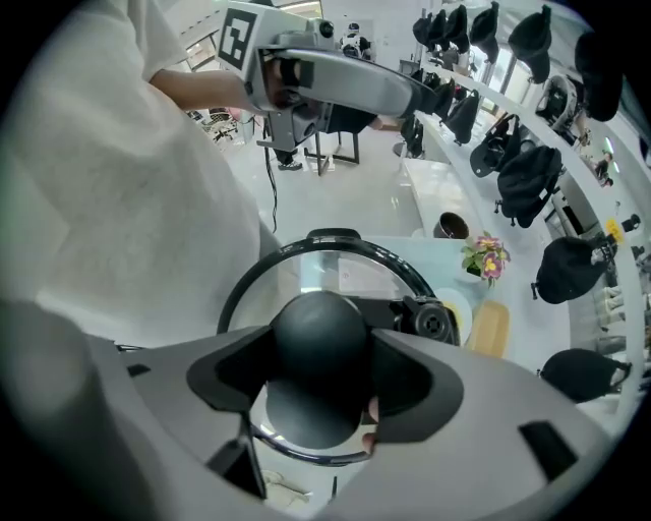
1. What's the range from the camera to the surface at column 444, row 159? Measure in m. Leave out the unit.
1.23
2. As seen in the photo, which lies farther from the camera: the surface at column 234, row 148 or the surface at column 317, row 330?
surface at column 234, row 148
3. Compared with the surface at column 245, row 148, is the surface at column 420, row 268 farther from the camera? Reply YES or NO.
NO
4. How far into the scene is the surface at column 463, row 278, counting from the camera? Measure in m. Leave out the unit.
0.34
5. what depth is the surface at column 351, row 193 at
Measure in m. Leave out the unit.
1.41
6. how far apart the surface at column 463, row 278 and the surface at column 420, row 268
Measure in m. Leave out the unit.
0.14
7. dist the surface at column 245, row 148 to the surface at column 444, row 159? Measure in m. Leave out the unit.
2.85
